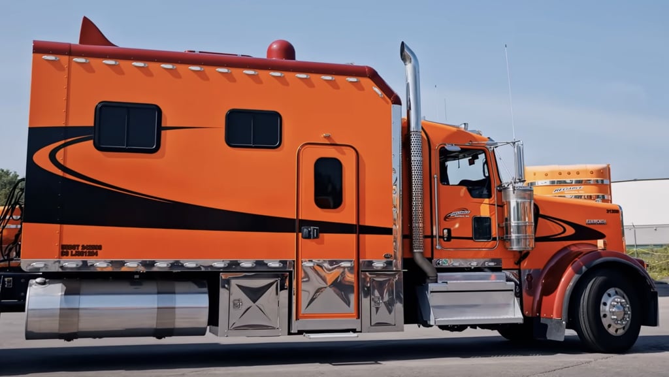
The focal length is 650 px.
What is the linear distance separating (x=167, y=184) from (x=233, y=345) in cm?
421

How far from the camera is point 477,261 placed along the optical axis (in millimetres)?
9617

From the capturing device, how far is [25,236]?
7738 mm

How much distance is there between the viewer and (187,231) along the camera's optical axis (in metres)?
8.21

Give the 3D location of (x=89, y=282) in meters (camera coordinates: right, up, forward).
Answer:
(-3.05, -1.17, 8.10)

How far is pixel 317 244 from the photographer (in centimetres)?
862

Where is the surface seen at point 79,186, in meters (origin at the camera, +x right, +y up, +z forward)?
(-3.13, 0.02, 7.96)

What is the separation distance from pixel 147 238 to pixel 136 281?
62cm

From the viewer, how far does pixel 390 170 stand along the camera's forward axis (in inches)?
355

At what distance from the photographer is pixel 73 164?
26.1 feet

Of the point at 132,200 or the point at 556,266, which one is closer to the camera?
the point at 132,200

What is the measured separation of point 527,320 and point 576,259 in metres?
1.49

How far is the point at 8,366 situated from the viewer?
852cm

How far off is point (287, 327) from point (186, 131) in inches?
113

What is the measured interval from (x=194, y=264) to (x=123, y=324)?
110 centimetres

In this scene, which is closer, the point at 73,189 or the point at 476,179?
the point at 73,189

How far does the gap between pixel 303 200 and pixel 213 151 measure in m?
1.34

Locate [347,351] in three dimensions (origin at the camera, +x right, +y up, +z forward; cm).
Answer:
(20, -257, 1022)

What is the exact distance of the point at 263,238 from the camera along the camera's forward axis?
8.47 meters

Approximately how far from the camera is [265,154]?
855 centimetres

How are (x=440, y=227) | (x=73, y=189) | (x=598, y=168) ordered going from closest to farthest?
(x=73, y=189), (x=440, y=227), (x=598, y=168)

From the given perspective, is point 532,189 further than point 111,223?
Yes

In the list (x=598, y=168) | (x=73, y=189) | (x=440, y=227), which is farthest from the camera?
(x=598, y=168)
